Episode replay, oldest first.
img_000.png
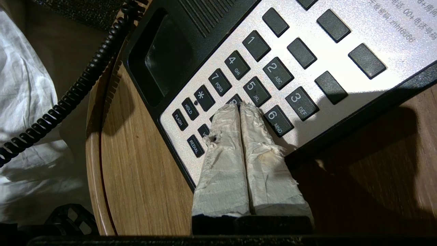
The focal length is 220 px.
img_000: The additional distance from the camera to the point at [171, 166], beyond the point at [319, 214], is 6 centimetres.
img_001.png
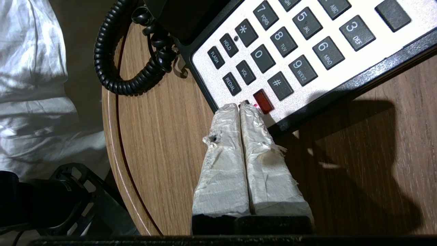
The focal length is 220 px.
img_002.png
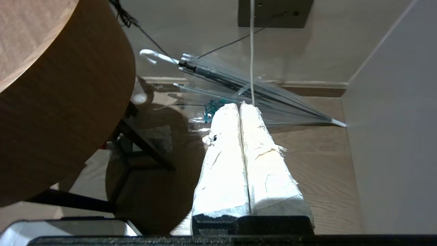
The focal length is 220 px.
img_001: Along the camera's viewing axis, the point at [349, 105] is 15 centimetres out.
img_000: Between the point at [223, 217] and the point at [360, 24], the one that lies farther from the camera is the point at [360, 24].
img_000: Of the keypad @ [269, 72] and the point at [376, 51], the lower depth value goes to the point at [376, 51].
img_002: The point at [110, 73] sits 30 centimetres from the camera.
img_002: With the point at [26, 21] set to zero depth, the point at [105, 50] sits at 5 centimetres.
